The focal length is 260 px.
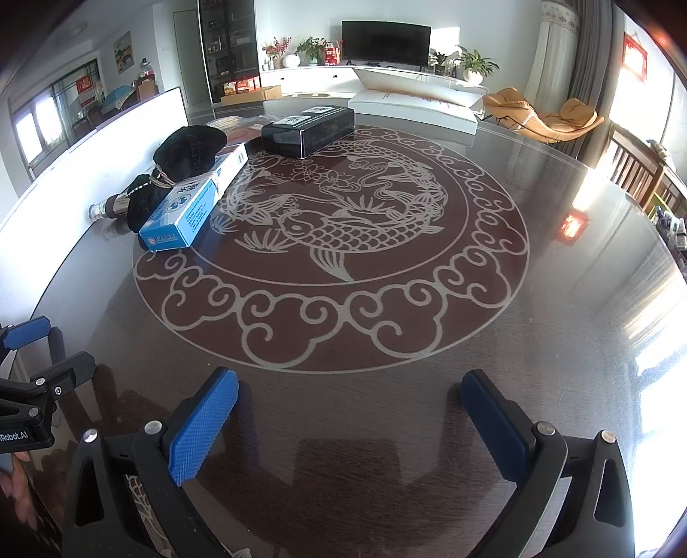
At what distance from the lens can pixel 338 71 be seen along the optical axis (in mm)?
1966

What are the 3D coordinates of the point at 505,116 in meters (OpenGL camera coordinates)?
(1.108, 1.251, -1.292)

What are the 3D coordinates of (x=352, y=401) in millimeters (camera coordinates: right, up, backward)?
(2, -47, -110)

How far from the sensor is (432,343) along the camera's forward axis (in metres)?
0.127

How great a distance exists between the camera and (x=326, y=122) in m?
0.242

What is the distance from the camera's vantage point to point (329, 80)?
6.798 ft

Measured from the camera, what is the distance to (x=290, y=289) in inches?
5.73

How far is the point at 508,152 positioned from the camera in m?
0.295

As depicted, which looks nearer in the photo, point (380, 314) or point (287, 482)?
point (287, 482)

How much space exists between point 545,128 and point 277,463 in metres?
2.097

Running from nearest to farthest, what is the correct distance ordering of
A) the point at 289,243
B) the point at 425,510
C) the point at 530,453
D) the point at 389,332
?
the point at 530,453 → the point at 425,510 → the point at 389,332 → the point at 289,243

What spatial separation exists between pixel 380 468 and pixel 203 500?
82mm

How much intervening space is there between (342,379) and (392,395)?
0.079 ft

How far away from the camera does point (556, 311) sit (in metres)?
0.137

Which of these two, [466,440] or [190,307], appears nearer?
[466,440]

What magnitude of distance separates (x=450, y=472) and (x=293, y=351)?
3.66 inches

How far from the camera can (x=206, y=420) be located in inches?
3.06
